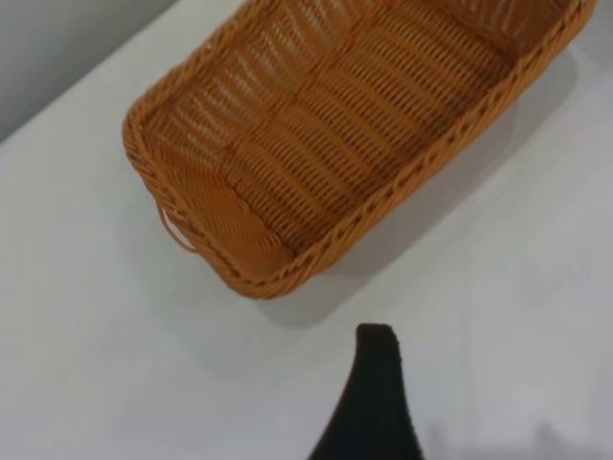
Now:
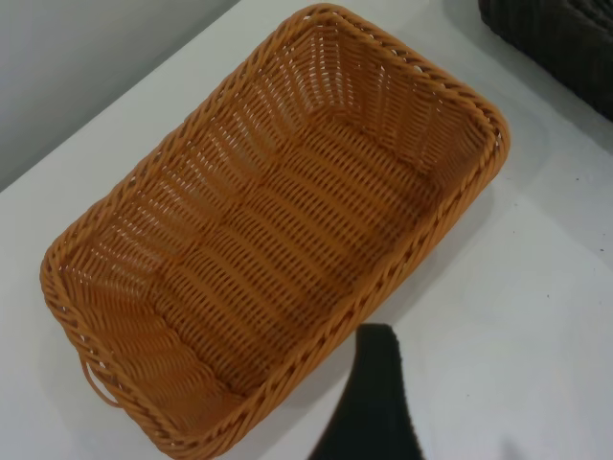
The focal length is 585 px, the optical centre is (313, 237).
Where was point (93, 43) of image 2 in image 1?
out of view
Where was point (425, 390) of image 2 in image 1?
[488, 262]
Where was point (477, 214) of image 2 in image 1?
[557, 90]
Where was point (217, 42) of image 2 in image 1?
out of view
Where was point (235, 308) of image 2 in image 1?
[302, 181]
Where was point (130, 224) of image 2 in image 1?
[205, 93]
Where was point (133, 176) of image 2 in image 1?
[209, 43]
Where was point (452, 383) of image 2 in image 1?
[516, 256]
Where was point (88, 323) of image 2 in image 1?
[166, 176]
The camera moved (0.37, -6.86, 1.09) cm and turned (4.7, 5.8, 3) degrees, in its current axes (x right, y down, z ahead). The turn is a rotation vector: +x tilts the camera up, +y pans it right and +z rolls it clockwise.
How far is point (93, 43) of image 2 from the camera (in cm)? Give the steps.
In image 1: out of view, so can't triangulate
Depth by eye: about 64.8 cm
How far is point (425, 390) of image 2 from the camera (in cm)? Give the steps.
In image 1: (488, 262)
Lens distortion: small
With the camera's turn undone = (488, 262) rotated by (-4.7, -5.8, -3) degrees = (428, 302)
Shift in y = 302 - 390 = -88 px
Pixels from centre = 302 - 237 = 65 px
Depth = (focal length * move down - pixels from centre * move ahead) / shift = (585 * (-6.86) - 65 * 1.09) / (-88) = (-4013.1 - 70.85) / (-88) = -4083.95 / (-88) = 46.4 cm
